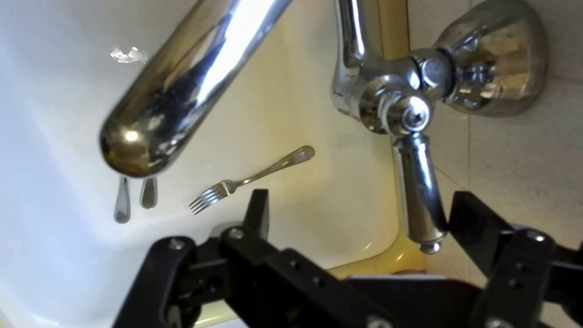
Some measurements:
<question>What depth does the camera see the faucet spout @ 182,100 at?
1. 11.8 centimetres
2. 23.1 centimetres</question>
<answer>1</answer>
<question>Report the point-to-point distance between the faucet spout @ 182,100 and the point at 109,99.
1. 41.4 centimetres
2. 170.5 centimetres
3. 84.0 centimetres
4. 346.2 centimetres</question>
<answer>1</answer>
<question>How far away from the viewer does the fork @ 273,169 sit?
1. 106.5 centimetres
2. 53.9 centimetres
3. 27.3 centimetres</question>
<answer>2</answer>
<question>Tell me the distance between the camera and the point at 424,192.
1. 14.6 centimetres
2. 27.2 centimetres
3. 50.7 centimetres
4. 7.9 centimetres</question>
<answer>1</answer>
